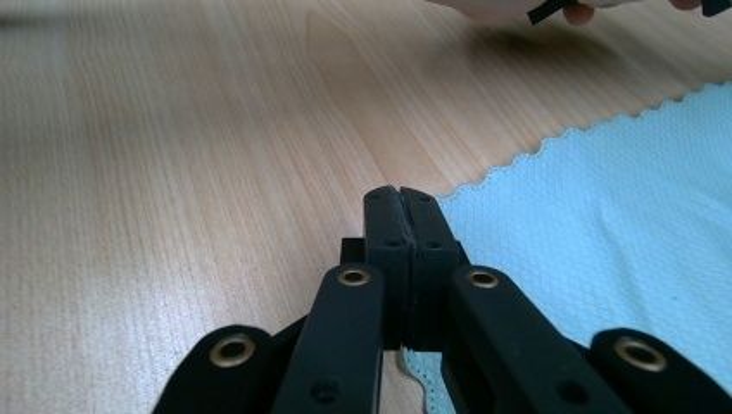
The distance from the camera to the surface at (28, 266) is 106 mm.
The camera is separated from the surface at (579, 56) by 189 mm.
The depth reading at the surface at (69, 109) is 135 mm.
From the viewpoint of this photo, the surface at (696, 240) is 136 mm away.
